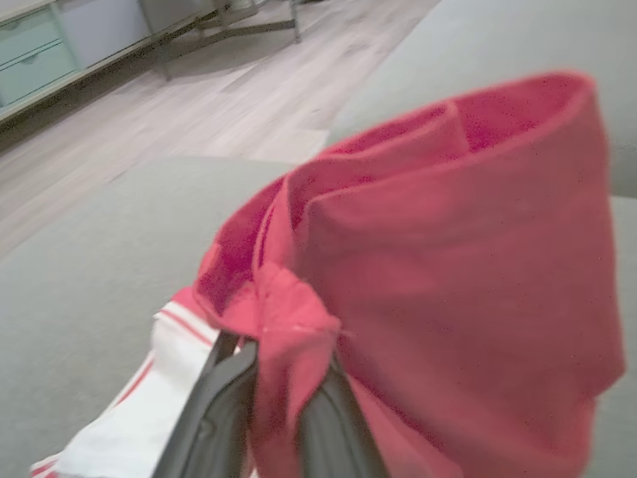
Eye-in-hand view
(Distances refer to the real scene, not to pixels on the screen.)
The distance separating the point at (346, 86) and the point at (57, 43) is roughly 1.462 m.
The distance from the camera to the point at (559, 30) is 0.721 m.
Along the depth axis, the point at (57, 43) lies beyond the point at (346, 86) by 0.279 m.
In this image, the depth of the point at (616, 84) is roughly 0.565 m.
